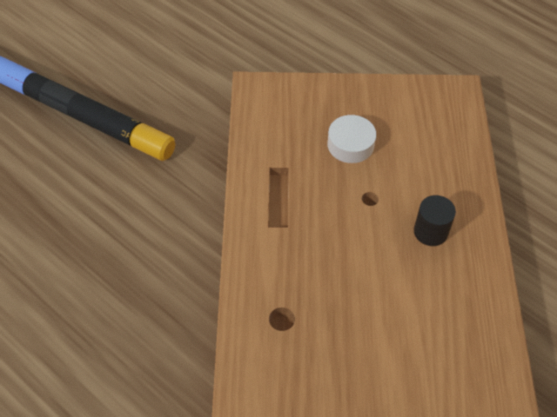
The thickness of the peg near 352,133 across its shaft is 0.6 in.
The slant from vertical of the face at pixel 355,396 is 90 deg.
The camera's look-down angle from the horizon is 56 deg.
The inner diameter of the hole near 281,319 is 0.3 in.
